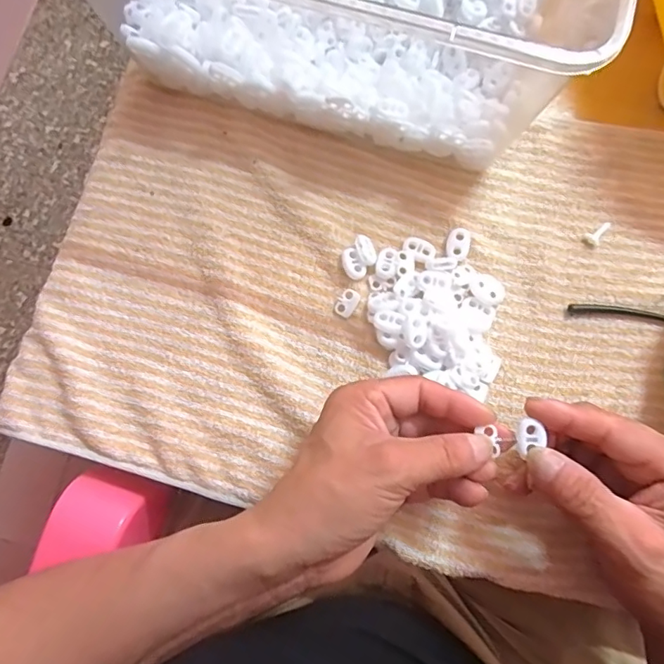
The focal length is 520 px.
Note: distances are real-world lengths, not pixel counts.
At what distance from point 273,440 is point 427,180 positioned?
8.25 inches

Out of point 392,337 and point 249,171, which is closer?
point 392,337

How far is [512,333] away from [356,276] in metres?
0.110

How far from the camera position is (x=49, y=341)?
344mm

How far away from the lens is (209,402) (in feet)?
1.120

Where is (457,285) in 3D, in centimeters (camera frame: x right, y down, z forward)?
(8.4, -3.1, 35.2)

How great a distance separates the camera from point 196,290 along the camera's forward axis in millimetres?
357

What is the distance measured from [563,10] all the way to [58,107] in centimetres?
93.5

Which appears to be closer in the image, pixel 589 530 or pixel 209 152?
pixel 589 530

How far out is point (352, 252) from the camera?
0.352 m

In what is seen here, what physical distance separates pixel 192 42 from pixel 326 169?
0.119 m

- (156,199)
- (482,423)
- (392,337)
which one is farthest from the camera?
(156,199)

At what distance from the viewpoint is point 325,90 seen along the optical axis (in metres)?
0.342

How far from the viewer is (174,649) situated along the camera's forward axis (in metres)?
0.275

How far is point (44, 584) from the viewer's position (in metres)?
0.272

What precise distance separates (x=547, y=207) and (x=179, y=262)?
260mm

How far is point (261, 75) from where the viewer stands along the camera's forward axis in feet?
1.117

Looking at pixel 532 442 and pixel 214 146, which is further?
pixel 214 146

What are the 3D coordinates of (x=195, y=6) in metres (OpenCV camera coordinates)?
(-0.094, -0.224, 0.360)

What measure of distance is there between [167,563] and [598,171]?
0.373m

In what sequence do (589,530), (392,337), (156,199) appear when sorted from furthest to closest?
1. (156,199)
2. (392,337)
3. (589,530)

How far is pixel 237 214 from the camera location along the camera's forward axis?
1.207 feet

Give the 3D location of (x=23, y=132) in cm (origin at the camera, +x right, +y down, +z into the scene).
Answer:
(-56.3, -36.4, 95.6)
